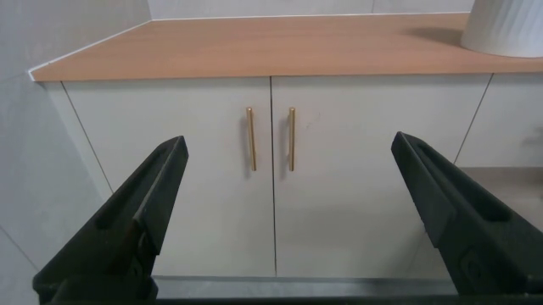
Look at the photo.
From where the picture was taken, the cupboard doors at (267,169) is about 60.1 cm away.
Of pixel (313,208) and pixel (249,73), the more distant from the viewpoint is pixel (313,208).
Pixel (151,134) has a depth from the camera of 55.4 cm.
The range from the camera to pixel (304,44) is 59.1 cm.
Comparing how far pixel (19,109) and pixel (66,168) are from the camera, the farther is pixel (66,168).
The distance from the camera to pixel (296,107) is 51.2 cm.
